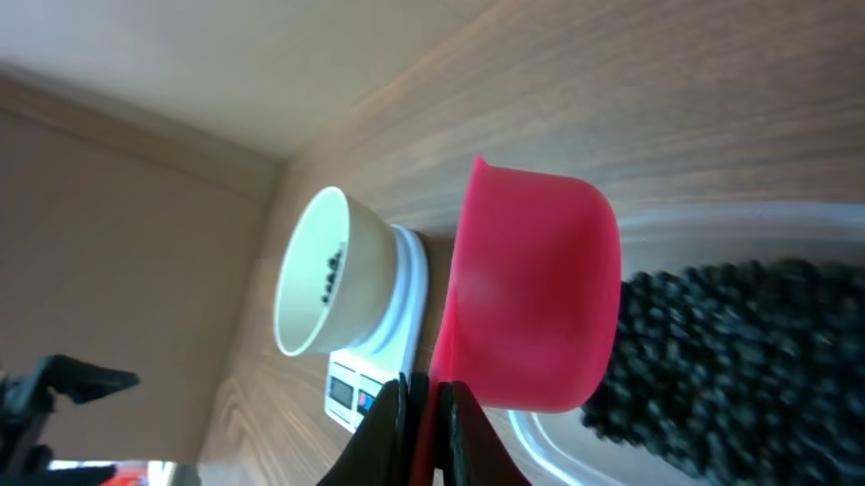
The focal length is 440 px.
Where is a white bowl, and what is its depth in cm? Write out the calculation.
Location: (361, 282)
Edge pixels: (311, 353), (361, 204)
Span in the image = sqrt((361 - 311)^2 + (353 - 204)^2) = 157 px
Physical span: about 13.8 cm
Distance = focal length * physical span / span in the image = 440 * 13.8 / 157 = 38.7 cm
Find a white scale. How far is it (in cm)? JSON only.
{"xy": [365, 365], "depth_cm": 44.6}
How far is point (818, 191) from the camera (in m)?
0.20
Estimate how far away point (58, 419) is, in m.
0.92
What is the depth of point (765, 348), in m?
0.17
